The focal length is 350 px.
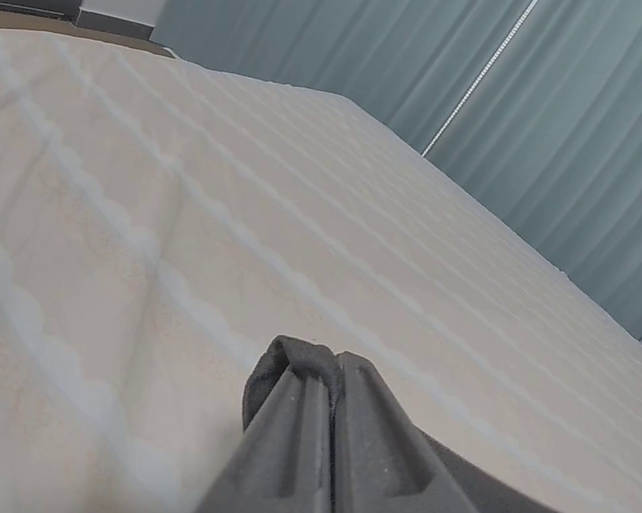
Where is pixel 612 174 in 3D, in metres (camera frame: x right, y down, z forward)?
(1.102, -0.259, 1.047)

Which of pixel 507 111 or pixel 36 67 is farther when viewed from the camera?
pixel 507 111

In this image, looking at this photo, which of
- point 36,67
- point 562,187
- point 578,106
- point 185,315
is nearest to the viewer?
point 185,315

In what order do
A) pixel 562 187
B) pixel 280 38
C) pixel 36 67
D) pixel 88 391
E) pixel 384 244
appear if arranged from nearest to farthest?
pixel 88 391, pixel 36 67, pixel 384 244, pixel 562 187, pixel 280 38

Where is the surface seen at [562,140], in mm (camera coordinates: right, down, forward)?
(904, -396, 1082)

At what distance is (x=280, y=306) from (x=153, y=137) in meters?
0.18

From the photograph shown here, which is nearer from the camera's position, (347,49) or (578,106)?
(578,106)

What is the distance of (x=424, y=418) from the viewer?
8.50 inches

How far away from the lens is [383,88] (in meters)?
1.27

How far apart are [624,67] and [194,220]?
150.6 centimetres

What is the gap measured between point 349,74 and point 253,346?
1371 mm

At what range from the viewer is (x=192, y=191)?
25.0 centimetres

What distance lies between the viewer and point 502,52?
104.9cm

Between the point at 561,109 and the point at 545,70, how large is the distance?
15.9 centimetres

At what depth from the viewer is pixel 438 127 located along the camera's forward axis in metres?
1.25

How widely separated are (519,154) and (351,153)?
929 mm

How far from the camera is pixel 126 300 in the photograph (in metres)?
0.16

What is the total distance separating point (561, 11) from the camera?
90.2 centimetres

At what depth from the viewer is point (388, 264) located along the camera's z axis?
0.35m

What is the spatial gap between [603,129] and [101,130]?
1.48 m

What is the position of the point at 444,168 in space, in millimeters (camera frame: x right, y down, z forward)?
(486, -335, 1293)

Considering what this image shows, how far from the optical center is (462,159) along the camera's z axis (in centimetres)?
125.5

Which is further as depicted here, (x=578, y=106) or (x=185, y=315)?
(x=578, y=106)
